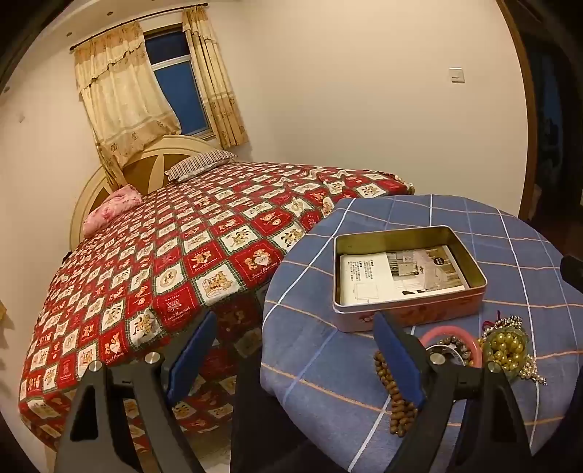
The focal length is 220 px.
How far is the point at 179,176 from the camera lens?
5.356 feet

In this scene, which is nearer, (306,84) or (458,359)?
(458,359)

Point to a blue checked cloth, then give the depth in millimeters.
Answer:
(321, 368), 213 millimeters

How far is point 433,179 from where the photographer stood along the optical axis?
4.179 feet

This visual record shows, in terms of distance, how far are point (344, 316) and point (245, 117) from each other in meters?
2.516

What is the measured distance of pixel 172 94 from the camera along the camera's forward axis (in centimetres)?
161.4

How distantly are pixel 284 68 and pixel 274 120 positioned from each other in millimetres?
670

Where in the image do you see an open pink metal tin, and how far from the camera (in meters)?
[408,317], 0.230 meters

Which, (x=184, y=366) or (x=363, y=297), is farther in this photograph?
(x=363, y=297)

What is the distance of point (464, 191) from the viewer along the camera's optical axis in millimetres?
1119

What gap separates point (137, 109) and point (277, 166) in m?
1.627

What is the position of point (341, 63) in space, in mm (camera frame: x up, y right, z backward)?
(1456, 372, -1262)

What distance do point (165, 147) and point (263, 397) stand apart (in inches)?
88.27

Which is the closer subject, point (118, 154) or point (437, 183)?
point (437, 183)

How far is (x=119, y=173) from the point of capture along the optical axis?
1.502m

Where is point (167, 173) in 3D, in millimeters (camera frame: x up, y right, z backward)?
(744, -1217, -1828)

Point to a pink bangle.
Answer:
[470, 337]

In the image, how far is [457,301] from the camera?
20.7cm

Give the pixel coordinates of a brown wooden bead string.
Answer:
[399, 411]

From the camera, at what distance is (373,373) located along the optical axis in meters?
0.198

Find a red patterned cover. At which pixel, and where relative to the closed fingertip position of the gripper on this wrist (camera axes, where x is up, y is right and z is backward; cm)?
[164,262], offset (0.4, -33.2, -37.8)

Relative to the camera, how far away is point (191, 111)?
5.945 ft
